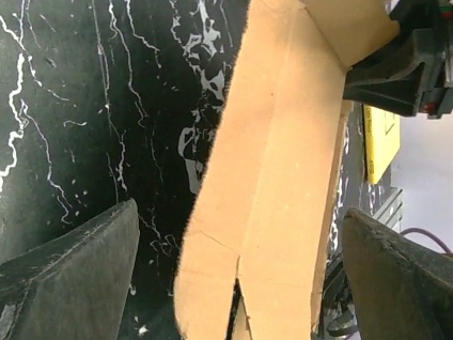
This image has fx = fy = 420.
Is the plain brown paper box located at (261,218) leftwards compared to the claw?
no
